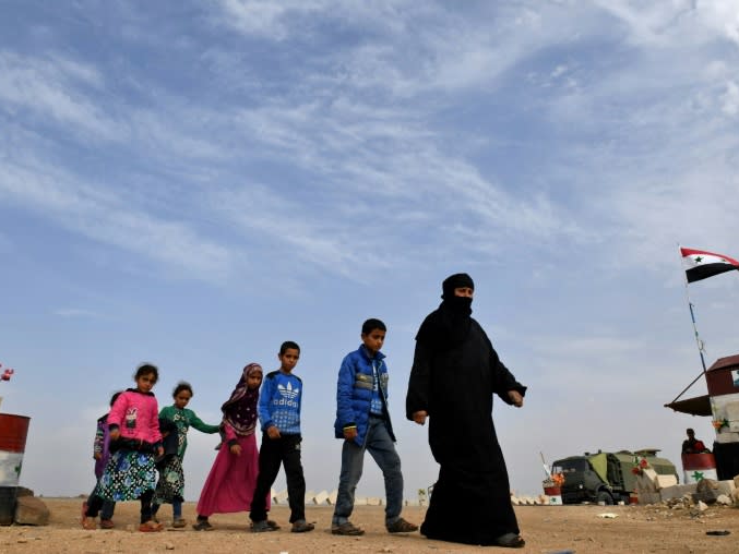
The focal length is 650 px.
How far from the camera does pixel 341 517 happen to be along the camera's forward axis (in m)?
5.50

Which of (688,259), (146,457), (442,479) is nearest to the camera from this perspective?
(442,479)

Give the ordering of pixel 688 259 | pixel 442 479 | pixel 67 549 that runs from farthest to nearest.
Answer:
pixel 688 259
pixel 442 479
pixel 67 549

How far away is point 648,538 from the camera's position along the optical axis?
5.97 metres

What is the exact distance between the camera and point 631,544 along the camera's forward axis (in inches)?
209

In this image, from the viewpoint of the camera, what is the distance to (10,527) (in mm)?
6380

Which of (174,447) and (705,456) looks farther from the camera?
(705,456)

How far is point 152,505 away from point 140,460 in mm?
1119

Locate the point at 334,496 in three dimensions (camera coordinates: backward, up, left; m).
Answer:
(-15.36, -5.25, 0.84)

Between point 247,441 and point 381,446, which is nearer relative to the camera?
point 381,446

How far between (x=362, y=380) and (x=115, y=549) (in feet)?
7.75

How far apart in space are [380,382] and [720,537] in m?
3.46

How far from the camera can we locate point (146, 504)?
5958 millimetres

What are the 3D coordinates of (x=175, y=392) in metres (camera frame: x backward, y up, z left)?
(-7.31, -1.32, 2.21)

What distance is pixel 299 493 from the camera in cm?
586

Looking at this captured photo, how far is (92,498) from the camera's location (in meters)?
6.14

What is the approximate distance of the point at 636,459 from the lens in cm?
2484

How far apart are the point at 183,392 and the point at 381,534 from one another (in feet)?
9.81

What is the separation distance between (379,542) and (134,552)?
1713 millimetres

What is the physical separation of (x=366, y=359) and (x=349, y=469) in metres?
0.97

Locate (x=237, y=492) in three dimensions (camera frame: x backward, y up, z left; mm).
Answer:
(-6744, -2265, 1387)

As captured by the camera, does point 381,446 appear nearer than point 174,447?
Yes

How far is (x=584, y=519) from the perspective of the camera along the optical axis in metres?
9.38
